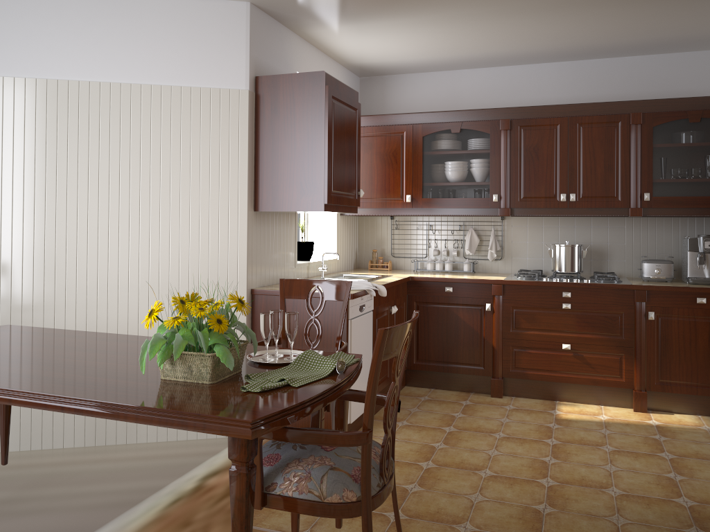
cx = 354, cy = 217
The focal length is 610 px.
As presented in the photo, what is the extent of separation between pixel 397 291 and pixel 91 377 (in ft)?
9.00

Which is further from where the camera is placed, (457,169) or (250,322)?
(457,169)

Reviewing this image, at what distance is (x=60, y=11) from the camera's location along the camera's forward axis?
3.26m

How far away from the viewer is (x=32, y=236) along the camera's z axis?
3213mm

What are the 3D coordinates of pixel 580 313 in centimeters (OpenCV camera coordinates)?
(150, 64, 408)

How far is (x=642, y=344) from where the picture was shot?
12.9ft

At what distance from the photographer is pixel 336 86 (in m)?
3.55

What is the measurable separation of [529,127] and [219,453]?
292cm

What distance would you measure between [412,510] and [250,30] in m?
2.60

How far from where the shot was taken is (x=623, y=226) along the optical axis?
4.52 m

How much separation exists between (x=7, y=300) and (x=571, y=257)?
11.5ft

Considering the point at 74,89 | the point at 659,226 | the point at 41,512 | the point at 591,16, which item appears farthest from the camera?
the point at 659,226

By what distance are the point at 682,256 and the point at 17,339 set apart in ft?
13.2

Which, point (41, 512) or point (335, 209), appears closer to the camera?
point (41, 512)

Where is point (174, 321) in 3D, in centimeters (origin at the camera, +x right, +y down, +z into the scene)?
(-49, 28, 165)

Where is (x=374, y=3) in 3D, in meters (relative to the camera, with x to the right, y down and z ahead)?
(0.11, -1.21, 3.48)

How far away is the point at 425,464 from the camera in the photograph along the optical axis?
3029mm

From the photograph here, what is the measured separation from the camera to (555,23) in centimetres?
380

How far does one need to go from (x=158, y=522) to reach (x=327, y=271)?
236cm

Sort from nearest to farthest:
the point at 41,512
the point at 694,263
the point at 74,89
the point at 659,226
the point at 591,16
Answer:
the point at 41,512
the point at 74,89
the point at 591,16
the point at 694,263
the point at 659,226

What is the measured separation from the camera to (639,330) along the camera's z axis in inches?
155

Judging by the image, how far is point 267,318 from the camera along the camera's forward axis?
6.25 ft

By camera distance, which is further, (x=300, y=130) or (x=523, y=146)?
(x=523, y=146)
